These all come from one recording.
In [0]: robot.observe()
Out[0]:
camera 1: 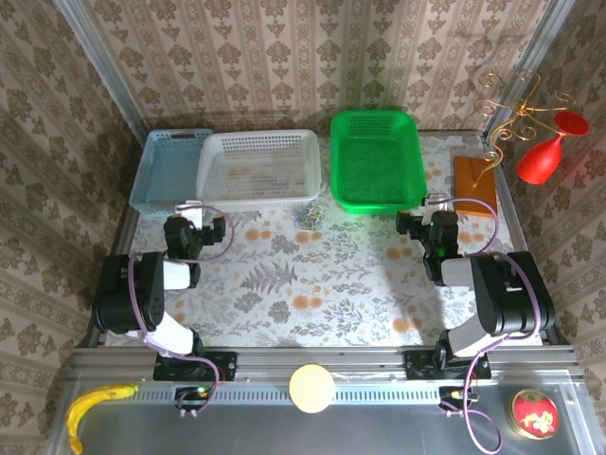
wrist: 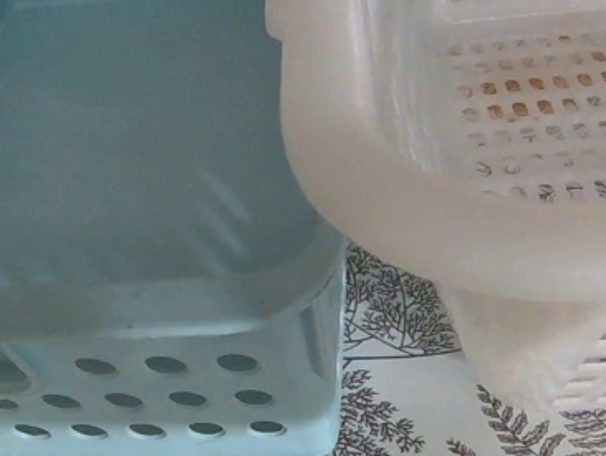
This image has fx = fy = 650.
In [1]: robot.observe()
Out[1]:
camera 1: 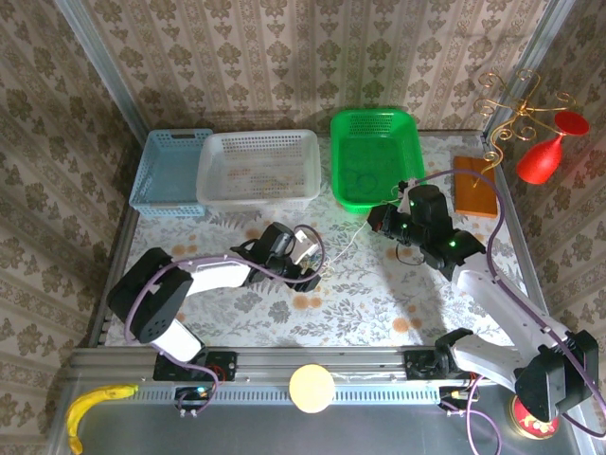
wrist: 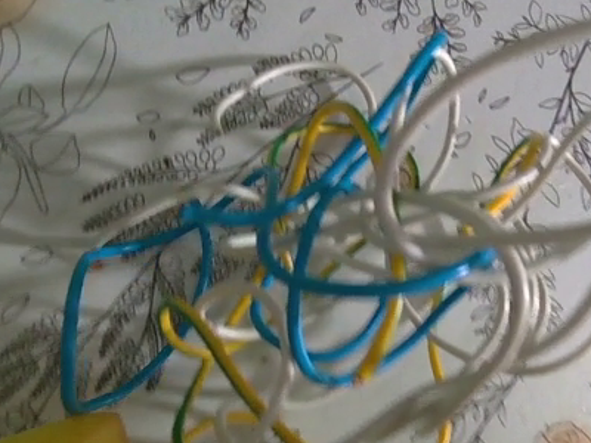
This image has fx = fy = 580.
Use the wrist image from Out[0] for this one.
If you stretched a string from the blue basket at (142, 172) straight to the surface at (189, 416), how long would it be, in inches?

5.2 inches

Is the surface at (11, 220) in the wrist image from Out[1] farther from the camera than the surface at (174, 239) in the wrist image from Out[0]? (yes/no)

no

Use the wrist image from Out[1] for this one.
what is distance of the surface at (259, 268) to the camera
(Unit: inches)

4.6 inches

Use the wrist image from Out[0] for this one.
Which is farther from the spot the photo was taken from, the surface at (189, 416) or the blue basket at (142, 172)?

the blue basket at (142, 172)

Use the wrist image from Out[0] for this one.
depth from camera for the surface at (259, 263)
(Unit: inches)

8.5 inches

